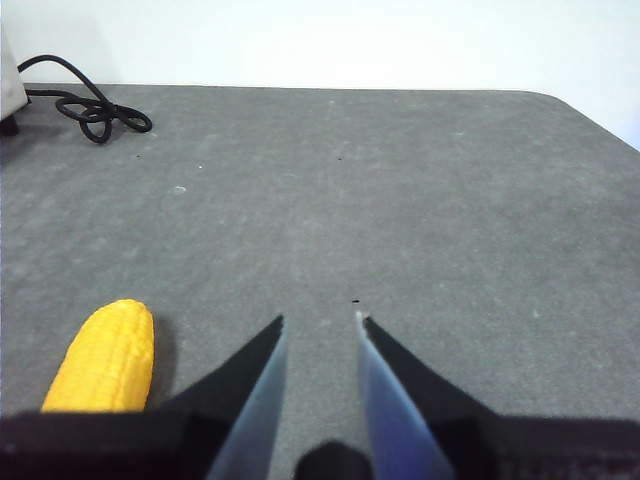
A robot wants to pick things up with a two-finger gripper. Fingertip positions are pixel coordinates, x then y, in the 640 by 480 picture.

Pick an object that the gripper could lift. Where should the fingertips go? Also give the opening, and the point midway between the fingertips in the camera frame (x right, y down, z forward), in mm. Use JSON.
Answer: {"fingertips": [[43, 384], [186, 376]], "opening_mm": 73, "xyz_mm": [-113, 75, 240]}

